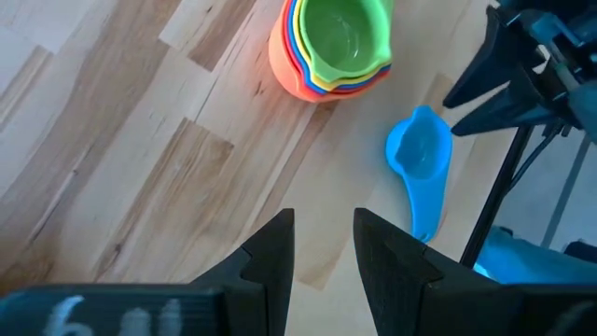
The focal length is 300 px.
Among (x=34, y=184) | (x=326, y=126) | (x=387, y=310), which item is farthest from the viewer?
(x=326, y=126)

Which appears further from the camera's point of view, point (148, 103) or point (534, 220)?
point (534, 220)

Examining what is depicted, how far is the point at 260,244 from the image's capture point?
0.08 m

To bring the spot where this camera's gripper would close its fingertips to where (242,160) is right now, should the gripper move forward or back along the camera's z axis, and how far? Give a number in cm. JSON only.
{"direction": "forward", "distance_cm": 13.7}

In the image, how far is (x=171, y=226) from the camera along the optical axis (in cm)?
23.1

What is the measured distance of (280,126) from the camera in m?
0.26

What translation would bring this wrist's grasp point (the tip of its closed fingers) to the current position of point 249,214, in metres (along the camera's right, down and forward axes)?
(-0.052, 0.017, 0.141)

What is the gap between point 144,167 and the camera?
0.22 metres

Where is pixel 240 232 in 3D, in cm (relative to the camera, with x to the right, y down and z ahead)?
(-5.0, 5.1, 24.9)

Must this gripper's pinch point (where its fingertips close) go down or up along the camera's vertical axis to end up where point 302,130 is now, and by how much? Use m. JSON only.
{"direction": "up", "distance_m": 0.054}

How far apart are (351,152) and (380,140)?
33 mm

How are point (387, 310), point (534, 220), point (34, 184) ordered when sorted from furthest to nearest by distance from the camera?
point (534, 220)
point (34, 184)
point (387, 310)

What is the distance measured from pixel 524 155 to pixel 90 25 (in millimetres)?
441

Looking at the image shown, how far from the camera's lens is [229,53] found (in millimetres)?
239

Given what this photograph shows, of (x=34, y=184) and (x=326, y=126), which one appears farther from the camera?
(x=326, y=126)

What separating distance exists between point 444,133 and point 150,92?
0.822ft

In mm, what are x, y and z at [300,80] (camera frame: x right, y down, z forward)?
(0, -60, 201)

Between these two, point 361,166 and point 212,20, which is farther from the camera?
point 361,166

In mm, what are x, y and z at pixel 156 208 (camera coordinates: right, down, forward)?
(-109, 29, 227)

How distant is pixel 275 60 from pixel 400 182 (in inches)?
6.63

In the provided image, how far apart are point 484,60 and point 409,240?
0.21 m

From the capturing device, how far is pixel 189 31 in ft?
0.75

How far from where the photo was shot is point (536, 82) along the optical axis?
0.19m

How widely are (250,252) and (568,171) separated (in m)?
2.23

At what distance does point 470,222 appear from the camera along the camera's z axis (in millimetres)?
333

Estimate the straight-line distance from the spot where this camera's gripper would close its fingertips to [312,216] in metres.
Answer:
0.16

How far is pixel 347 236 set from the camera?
0.28m
